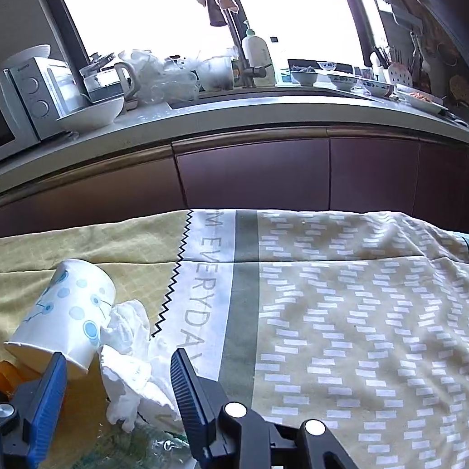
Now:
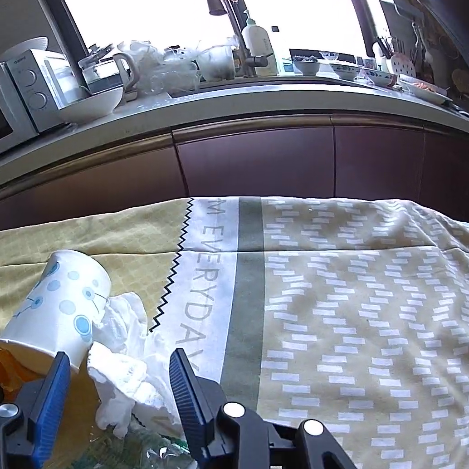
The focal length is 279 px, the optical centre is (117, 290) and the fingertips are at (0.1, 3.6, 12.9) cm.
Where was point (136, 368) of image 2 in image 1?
[142, 369]
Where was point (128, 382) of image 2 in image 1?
[136, 380]
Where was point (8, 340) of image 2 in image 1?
[20, 343]
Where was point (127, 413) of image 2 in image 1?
[134, 410]
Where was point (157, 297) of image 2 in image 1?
[158, 304]
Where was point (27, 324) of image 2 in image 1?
[38, 329]
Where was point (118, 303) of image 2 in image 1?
[124, 310]
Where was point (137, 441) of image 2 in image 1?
[142, 436]
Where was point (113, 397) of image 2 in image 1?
[123, 394]
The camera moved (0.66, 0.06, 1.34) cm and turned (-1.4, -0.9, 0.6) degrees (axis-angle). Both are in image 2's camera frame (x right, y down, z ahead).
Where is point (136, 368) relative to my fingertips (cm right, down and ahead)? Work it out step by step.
Same point in image 1: (142, 369)
Lens distortion: small
Without the rotation = (142, 369) rotated by (1.4, 0.9, -0.6) degrees = (147, 362)
Parallax in x = 147 - 136 = 11 px
Pixels from centre = 147 - 117 = 30 px
Depth = (focal length * move right - pixels from centre * move ahead) / parallax = (279 * 0.66 - 30 * 1.34) / 11 = (184.14 - 40.2) / 11 = 143.94 / 11 = 13.1 cm
Right of the camera = (x - centre x) * depth / focal length = (136 - 117) * 13.1 / 279 = 0.9 cm
Down from the camera = (y - centre y) * depth / focal length = (368 - 290) * 13.1 / 279 = 3.7 cm
From the fingertips = (right, down, depth) - fingertips = (0.9, 3.7, 13.1) - (0.1, 3.6, 12.9) = (0.8, 0.1, 0.2) cm
Would the fingertips close on that exact spot? yes
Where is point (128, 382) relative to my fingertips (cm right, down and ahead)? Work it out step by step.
Same point in image 1: (136, 380)
Lens distortion: small
Without the rotation = (136, 380) rotated by (1.4, 0.9, -0.6) degrees = (141, 372)
Parallax in x = 141 - 128 = 13 px
Pixels from centre = 141 - 117 = 24 px
Depth = (focal length * move right - pixels from centre * move ahead) / parallax = (279 * 0.66 - 24 * 1.34) / 13 = (184.14 - 32.16) / 13 = 151.98 / 13 = 11.7 cm
Right of the camera = (x - centre x) * depth / focal length = (128 - 117) * 11.7 / 279 = 0.5 cm
Down from the camera = (y - centre y) * depth / focal length = (382 - 290) * 11.7 / 279 = 3.9 cm
From the fingertips = (right, down, depth) - fingertips = (0.5, 3.9, 11.7) - (0.1, 3.6, 12.9) = (0.4, 0.3, -1.2) cm
Would the fingertips close on that exact spot? yes
